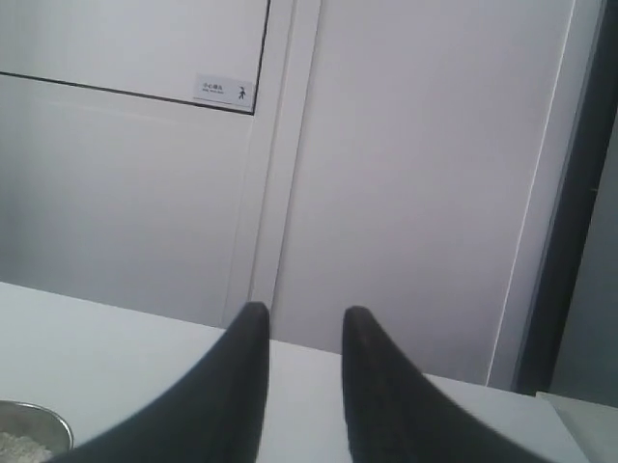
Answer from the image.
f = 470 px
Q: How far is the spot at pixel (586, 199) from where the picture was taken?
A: Approximately 41.8 inches
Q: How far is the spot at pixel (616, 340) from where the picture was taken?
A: Approximately 38.1 inches
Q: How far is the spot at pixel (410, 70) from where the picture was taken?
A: Approximately 43.4 inches
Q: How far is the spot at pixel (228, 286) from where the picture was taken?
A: Approximately 48.4 inches
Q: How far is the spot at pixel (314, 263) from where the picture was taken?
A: Approximately 46.4 inches
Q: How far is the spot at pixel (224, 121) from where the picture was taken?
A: Approximately 47.1 inches
